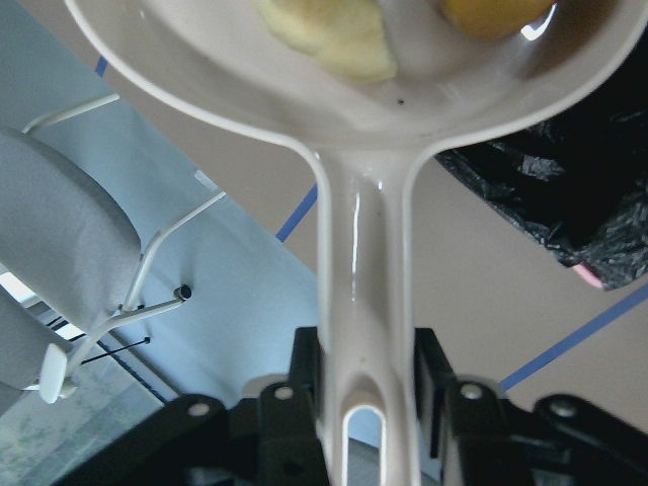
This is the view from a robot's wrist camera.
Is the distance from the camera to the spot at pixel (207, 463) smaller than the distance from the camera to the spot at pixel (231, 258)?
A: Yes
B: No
A: Yes
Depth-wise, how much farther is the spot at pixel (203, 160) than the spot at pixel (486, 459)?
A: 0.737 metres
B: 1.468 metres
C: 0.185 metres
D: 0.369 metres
D: 0.369 metres
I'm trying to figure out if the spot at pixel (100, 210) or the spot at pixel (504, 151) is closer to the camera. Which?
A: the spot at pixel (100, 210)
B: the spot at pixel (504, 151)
B: the spot at pixel (504, 151)
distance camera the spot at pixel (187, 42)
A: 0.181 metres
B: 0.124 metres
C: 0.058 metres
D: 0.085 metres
A: 0.181 metres
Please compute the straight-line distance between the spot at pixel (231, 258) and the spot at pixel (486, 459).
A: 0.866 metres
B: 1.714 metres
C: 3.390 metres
B: 1.714 metres
